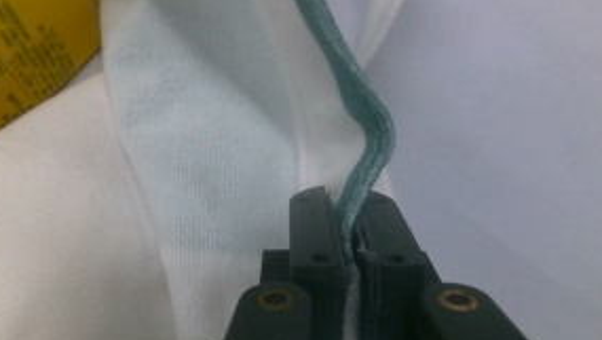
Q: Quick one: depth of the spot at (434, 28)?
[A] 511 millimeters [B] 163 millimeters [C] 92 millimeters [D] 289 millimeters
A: B
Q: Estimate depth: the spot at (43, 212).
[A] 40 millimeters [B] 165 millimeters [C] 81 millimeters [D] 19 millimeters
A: C
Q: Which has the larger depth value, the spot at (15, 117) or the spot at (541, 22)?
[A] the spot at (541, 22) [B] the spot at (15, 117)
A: A
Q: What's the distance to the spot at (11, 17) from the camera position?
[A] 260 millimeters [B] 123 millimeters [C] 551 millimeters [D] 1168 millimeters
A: B
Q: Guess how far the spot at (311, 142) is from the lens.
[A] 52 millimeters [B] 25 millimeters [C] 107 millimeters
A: C
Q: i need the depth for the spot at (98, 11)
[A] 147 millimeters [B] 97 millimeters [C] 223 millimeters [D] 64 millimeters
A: A
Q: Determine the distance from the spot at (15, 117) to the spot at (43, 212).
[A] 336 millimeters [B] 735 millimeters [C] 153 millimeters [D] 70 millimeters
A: D
